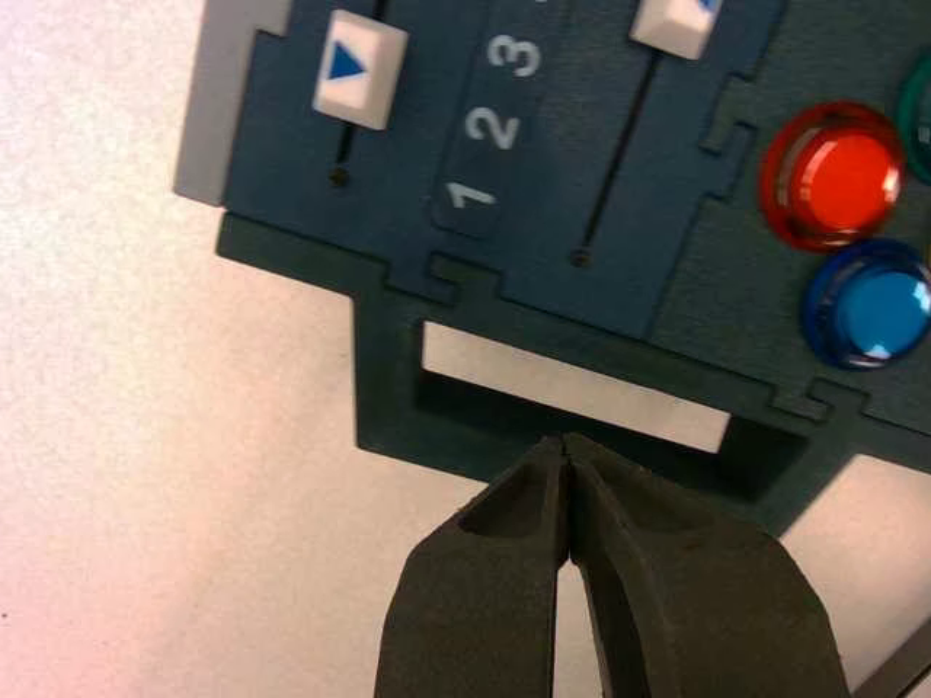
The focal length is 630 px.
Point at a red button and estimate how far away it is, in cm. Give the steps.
Location: (829, 178)
Edge pixels: (823, 249), (838, 103)
Size in the image = sqrt((838 - 823)**2 + (249 - 103)**2) = 147 px
Real size ~ 3.3 cm
Distance = focal length * real size / size in the image = 630 * 3.3 / 147 = 14.1 cm
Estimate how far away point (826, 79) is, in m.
0.141
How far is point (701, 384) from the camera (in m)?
0.160
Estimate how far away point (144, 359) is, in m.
0.233
